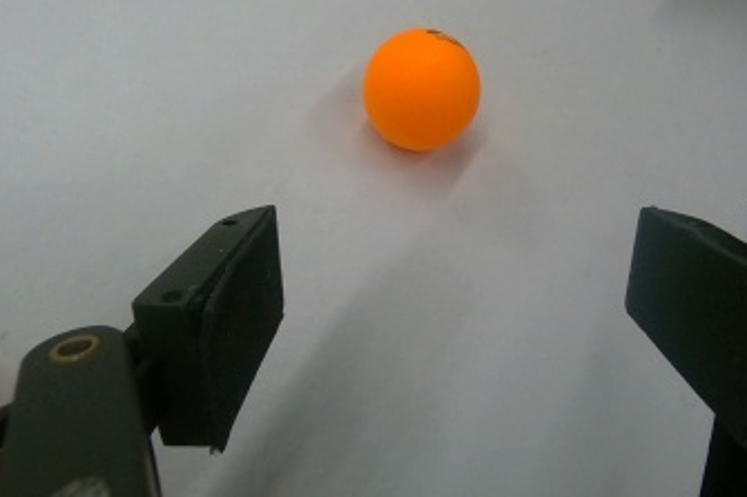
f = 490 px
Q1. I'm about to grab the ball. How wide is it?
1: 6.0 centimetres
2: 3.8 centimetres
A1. 2

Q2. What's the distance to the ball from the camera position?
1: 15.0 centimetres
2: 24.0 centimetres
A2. 1

